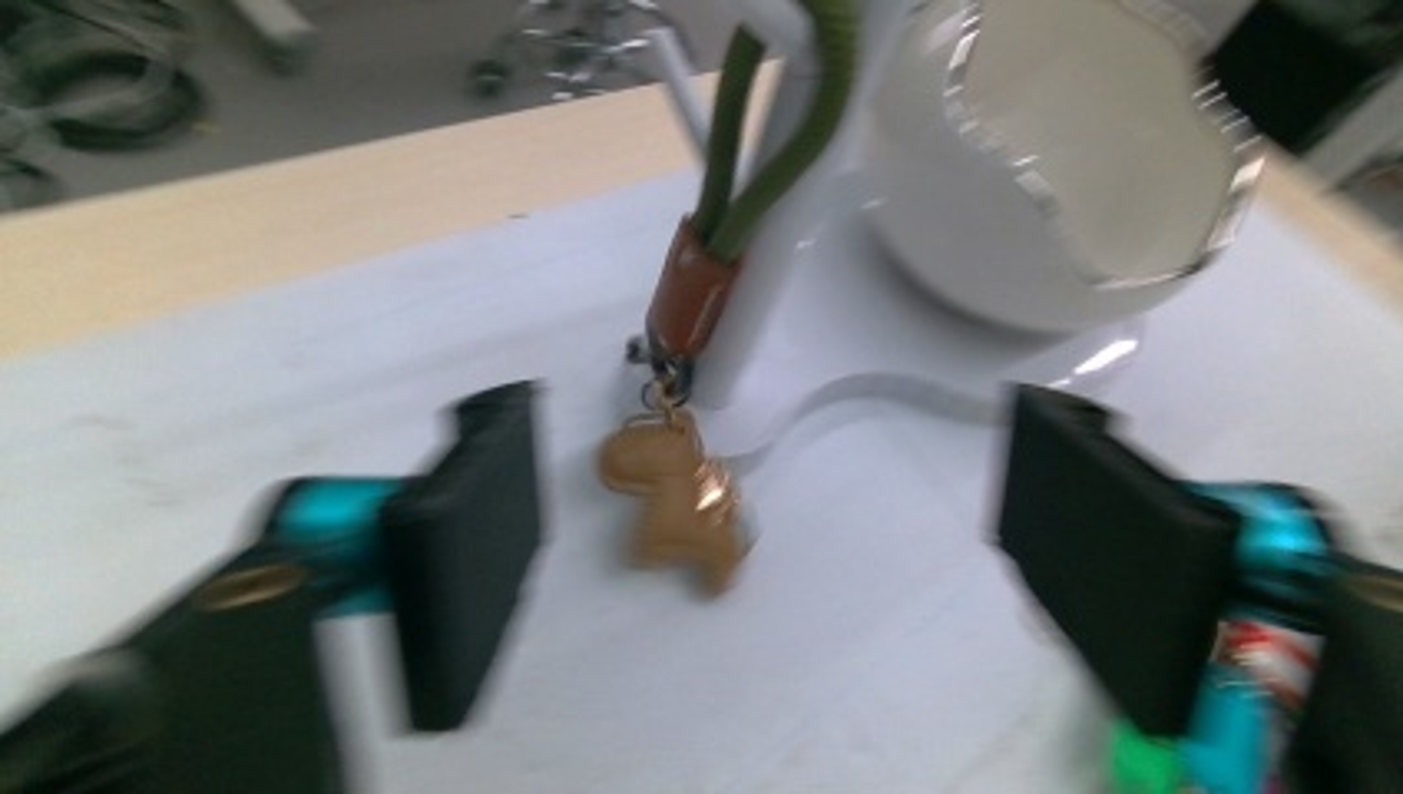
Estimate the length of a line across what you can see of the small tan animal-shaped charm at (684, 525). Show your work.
Physical size ≈ 5.6 cm
Endpoints: (644, 418), (711, 594)
Apparent size = √((711 − 644)² + (594 − 418)²) = 188 px
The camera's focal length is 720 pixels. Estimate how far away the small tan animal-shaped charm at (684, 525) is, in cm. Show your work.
Distance = focal length × physical size ÷ apparent size = 720 × 5.6 ÷ 188 = 21.4 cm
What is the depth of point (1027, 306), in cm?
24.3
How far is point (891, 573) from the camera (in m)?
0.230
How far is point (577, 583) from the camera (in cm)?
20.6
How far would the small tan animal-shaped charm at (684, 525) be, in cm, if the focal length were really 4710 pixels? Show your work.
Distance = focal length × physical size ÷ apparent size = 4710 × 5.6 ÷ 188 = 140.3 cm
